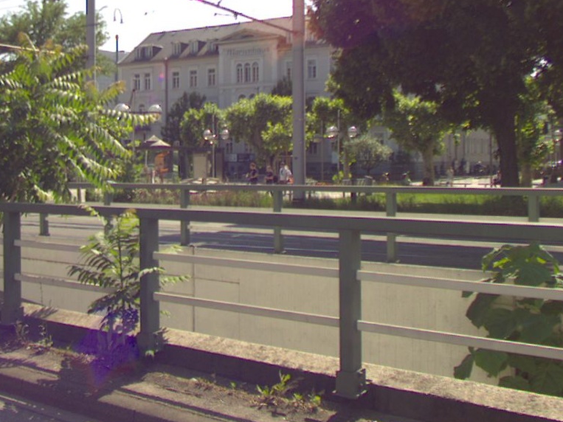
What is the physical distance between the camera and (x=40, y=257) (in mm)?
11735

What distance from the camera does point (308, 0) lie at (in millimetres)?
24664

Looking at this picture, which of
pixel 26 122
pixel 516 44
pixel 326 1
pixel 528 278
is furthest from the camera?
pixel 326 1

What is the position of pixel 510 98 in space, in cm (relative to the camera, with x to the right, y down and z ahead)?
(679, -342, 2461)

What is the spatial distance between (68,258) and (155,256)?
1.80 m

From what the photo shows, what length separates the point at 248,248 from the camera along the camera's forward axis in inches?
385

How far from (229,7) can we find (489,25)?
717cm

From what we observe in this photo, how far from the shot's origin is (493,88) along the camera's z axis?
24.9 meters

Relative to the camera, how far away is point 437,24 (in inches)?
909

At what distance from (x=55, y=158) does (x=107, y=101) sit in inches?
35.7

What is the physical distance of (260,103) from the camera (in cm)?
5685

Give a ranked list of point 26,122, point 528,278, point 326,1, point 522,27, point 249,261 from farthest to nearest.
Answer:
point 326,1
point 522,27
point 249,261
point 528,278
point 26,122

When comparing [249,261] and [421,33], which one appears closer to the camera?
[249,261]

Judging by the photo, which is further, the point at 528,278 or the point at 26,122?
the point at 528,278

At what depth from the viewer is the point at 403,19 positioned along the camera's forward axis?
71.7 feet

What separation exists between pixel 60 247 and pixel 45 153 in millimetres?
5258

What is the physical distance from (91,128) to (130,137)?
0.59 metres

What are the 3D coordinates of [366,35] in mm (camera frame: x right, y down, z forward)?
(2536, -5345, 23758)

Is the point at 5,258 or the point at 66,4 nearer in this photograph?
the point at 5,258

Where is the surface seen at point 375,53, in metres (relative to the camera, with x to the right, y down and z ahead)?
(2.75, -4.68, 23.30)

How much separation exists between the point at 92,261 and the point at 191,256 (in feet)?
6.10

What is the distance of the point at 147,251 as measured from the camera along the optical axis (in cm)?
1067

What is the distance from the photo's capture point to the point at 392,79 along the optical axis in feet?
78.4
